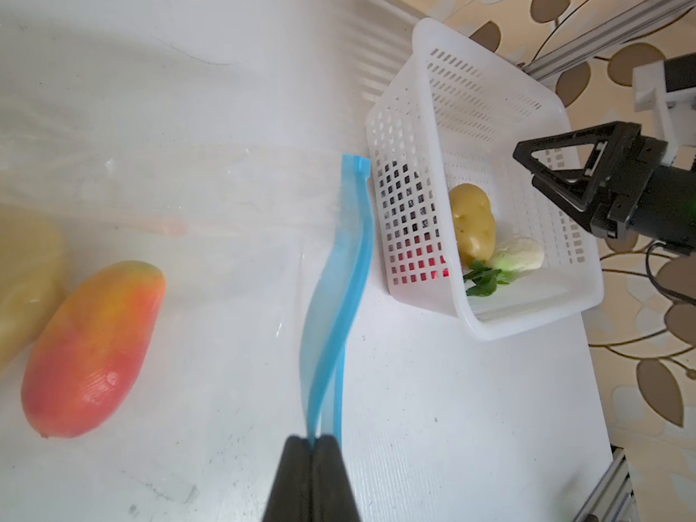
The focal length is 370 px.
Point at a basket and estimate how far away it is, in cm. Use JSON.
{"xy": [460, 106], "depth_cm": 46.1}
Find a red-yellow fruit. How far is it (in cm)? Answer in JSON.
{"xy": [91, 346], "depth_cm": 17.6}
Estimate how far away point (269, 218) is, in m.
0.316
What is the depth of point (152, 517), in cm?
22.6
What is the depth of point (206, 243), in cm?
27.7
